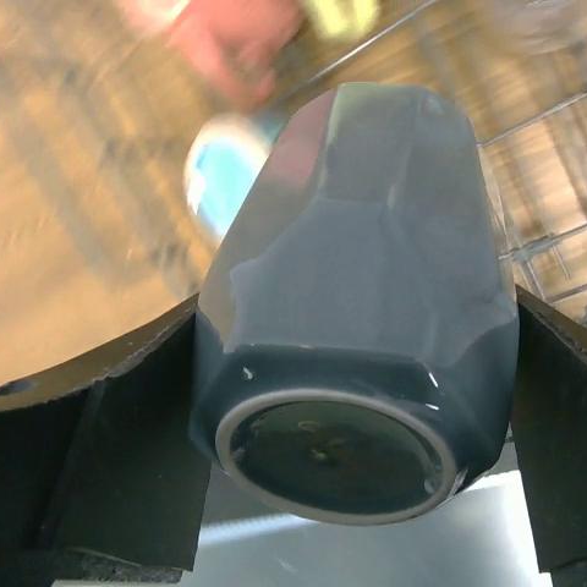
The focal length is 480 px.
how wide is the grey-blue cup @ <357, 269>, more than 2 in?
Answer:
yes
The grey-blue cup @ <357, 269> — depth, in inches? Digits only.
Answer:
4.1
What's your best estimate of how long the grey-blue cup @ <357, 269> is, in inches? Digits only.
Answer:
5.0
